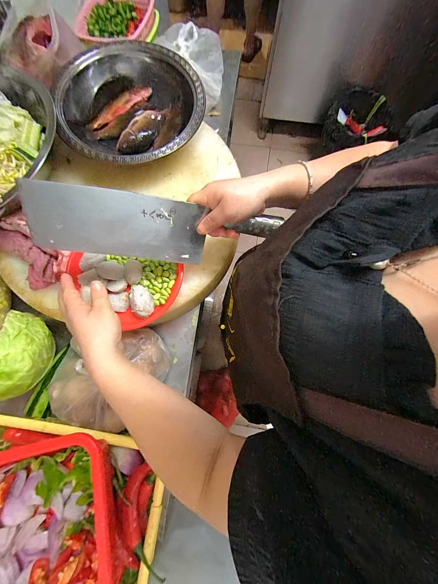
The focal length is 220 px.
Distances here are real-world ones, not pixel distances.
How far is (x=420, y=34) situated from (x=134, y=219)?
150.4 centimetres

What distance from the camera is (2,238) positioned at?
0.38 metres

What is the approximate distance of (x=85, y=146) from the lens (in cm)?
37.3

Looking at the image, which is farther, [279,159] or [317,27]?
[279,159]

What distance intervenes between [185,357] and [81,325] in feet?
0.80

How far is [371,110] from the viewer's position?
125.7cm

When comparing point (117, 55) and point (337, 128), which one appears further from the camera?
point (337, 128)

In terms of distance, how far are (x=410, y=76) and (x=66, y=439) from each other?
188.3 centimetres

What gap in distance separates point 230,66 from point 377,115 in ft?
3.89

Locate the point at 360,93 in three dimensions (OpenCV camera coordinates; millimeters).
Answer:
(768, -1081, 1188)

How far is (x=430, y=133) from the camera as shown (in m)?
0.15

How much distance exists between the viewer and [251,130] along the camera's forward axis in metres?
1.52

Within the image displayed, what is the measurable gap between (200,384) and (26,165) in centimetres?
92.9

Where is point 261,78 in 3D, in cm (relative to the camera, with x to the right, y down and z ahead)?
(34.2, -170.2, 174.1)

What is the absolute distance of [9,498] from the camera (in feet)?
0.99

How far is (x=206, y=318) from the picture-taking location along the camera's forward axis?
4.128 feet

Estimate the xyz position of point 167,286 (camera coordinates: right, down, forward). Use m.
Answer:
(-0.089, -0.010, 0.377)

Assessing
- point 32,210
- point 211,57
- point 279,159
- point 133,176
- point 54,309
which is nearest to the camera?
point 32,210

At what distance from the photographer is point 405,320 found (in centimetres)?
12.3

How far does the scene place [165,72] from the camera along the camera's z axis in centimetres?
42.5

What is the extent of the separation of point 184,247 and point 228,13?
234.5 cm

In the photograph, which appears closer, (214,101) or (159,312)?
(159,312)

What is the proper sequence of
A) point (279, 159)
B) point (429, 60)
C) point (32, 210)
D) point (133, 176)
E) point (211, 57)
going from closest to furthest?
point (32, 210) → point (133, 176) → point (211, 57) → point (429, 60) → point (279, 159)
